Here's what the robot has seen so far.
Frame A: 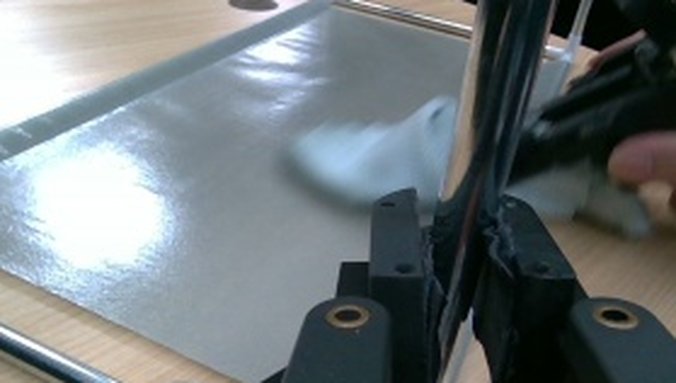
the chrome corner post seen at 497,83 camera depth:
80 mm
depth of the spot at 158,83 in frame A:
386 mm
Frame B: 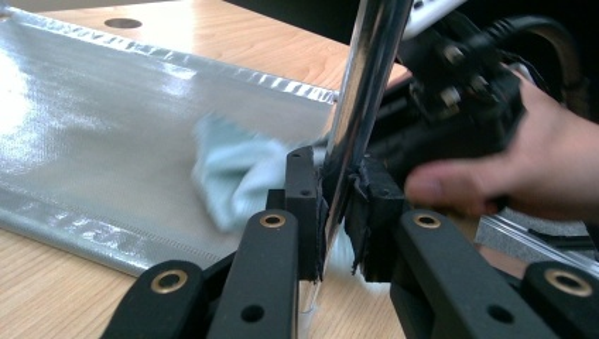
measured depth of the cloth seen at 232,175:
214 mm
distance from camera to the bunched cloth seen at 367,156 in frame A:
293 mm
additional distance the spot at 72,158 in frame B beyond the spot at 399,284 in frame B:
140 mm
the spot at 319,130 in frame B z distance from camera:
298 mm
